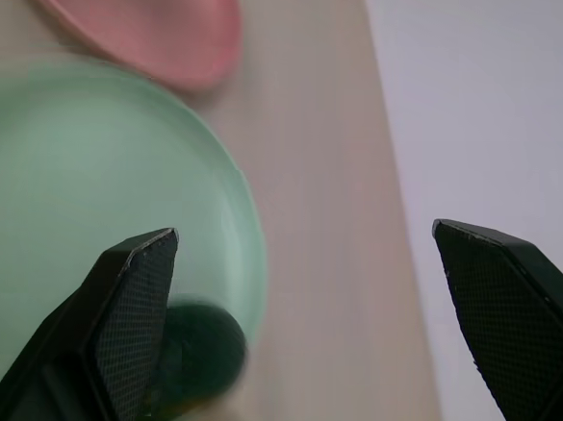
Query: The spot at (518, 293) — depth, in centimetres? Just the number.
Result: 6.9
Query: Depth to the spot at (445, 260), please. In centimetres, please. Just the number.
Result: 9.7
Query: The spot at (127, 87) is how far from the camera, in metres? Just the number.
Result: 0.216
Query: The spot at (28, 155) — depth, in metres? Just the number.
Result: 0.174
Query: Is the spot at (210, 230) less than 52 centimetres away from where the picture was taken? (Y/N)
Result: Y
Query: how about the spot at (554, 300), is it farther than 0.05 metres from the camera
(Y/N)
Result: Y
